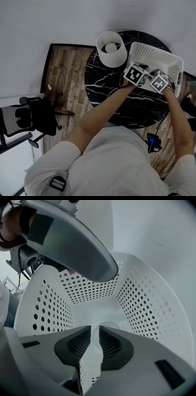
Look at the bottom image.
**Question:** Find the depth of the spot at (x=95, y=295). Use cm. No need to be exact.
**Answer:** 24 centimetres

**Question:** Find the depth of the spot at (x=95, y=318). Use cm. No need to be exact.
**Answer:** 24 centimetres

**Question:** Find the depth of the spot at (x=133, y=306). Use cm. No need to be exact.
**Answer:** 19 centimetres

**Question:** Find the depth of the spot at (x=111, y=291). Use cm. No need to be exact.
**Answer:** 25 centimetres

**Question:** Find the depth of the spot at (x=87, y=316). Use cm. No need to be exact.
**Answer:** 24 centimetres

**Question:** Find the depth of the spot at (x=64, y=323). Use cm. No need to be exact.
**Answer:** 17 centimetres

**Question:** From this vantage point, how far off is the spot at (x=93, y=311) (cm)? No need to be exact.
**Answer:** 25 centimetres

